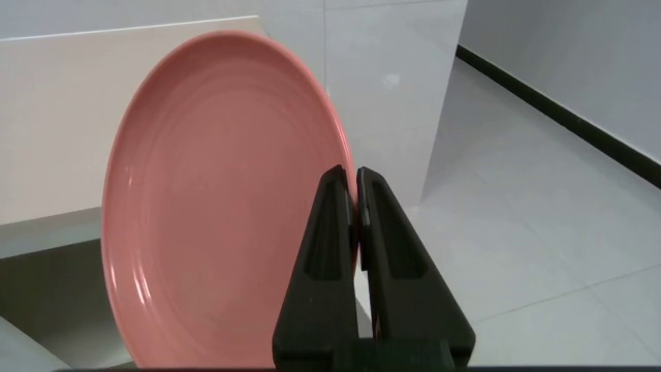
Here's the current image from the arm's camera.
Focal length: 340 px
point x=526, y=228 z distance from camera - 1194 mm
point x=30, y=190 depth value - 342 mm
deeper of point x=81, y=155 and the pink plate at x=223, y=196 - point x=81, y=155
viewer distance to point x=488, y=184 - 1344 mm
